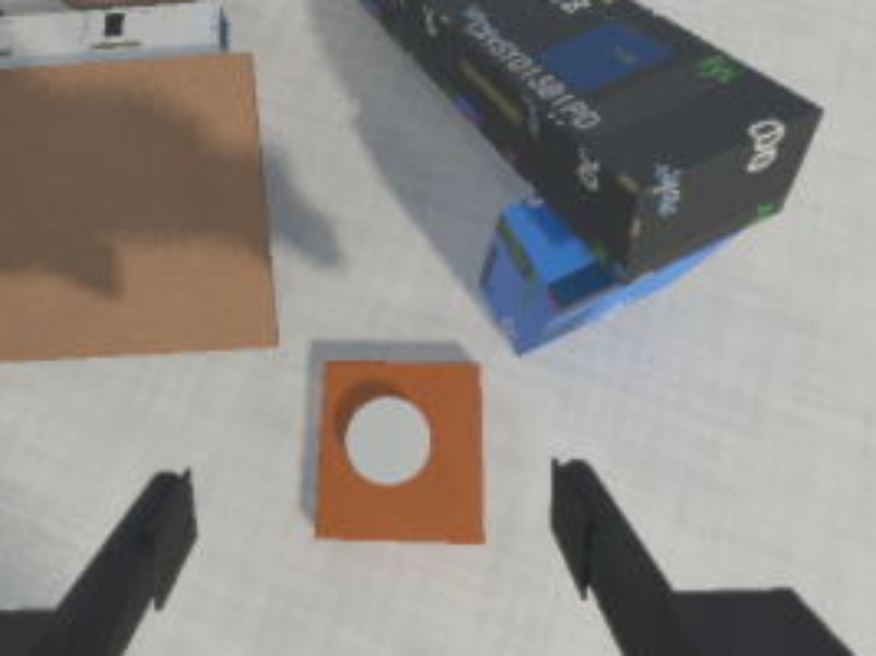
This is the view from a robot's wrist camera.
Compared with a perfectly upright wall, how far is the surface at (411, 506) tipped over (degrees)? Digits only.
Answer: 90
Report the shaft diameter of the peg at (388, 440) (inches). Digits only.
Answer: 1
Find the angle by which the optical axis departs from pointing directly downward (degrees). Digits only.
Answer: 13
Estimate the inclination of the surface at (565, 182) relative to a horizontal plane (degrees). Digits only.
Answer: 90
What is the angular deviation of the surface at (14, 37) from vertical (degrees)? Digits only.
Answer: 90
